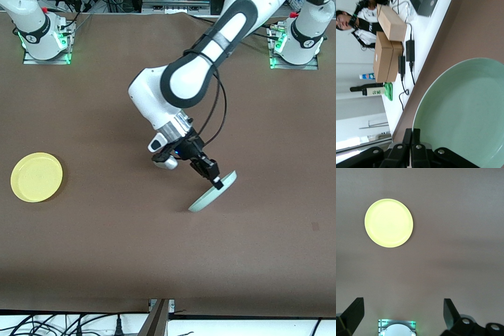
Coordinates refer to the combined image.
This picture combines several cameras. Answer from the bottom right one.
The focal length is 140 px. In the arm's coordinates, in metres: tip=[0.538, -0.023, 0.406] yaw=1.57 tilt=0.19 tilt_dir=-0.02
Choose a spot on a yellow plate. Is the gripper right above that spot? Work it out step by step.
Yellow plate: at (389, 222)
Going straight down, the gripper lands at: (410, 237)
Error right in the image ≈ -0.082 m
Error up in the image ≈ 0.059 m
Image right, in the arm's axes = (cos(yaw), sin(yaw)) = (cos(1.57), sin(1.57)) = (0.001, 1.000)
Image up, in the arm's axes = (-sin(yaw), cos(yaw)) = (-1.000, 0.001)
Move = error right × image right + error up × image up = -0.082 × (0.001, 1.000) + 0.059 × (-1.000, 0.001) = (-0.059, -0.082) m
New position = tip + move = (0.538, -0.023) + (-0.059, -0.082) = (0.479, -0.105) m
Length of the move = √((-0.059)² + (-0.082)²) = 0.101 m
Lined up (within 0.02 m)? 0.101 ≥ 0.02, so no
